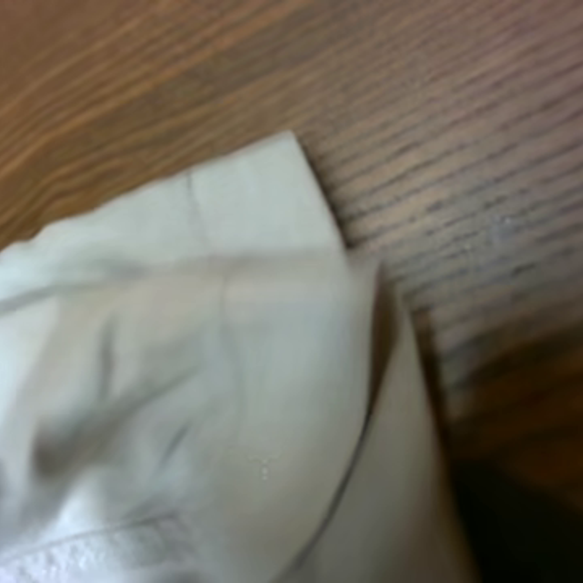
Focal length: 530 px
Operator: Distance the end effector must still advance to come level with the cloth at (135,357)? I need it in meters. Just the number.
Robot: 0.043
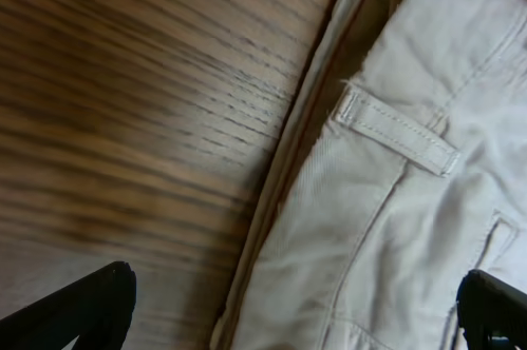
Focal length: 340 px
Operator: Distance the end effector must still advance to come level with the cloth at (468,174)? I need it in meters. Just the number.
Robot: 0.058
